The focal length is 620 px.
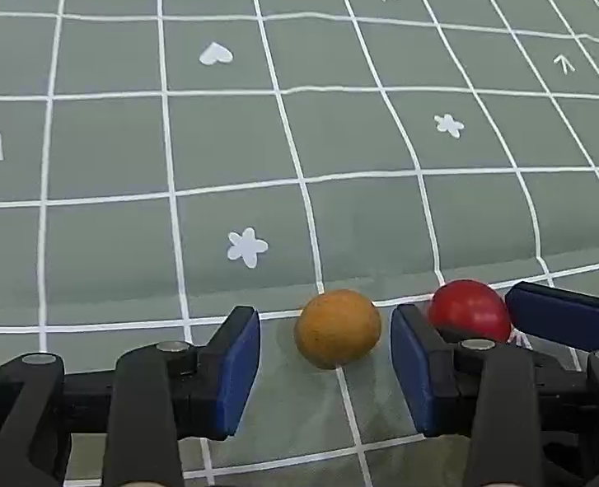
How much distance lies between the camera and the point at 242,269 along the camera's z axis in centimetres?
20.7

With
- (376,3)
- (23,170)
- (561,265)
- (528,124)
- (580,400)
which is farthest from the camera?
(376,3)

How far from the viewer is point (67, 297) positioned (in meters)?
0.190

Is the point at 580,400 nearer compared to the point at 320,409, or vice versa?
the point at 580,400

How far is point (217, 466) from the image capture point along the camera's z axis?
17.6cm

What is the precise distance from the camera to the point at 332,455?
0.184 meters

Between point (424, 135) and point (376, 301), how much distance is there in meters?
0.081

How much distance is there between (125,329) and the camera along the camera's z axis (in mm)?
190

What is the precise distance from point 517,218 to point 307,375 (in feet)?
0.361

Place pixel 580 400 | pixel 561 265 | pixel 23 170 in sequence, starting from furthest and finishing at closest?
pixel 561 265 → pixel 23 170 → pixel 580 400

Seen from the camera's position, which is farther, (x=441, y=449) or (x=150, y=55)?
(x=150, y=55)

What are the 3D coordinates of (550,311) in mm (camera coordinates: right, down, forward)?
(81, 24, 188)

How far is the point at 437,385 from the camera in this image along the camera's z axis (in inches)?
4.11

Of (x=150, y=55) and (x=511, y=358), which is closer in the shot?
(x=511, y=358)

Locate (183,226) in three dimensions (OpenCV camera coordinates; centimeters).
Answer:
(-4.0, -0.6, 21.1)

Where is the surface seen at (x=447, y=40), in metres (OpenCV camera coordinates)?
(0.075, -0.102, 0.293)

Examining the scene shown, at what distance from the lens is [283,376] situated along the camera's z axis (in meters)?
0.194

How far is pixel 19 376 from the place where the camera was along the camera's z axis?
92mm

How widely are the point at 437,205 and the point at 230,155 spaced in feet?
0.269

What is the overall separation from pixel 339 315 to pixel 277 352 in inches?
0.99

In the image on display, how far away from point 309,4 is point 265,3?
22mm

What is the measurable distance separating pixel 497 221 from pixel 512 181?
2.3 cm

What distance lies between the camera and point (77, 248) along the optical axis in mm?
199
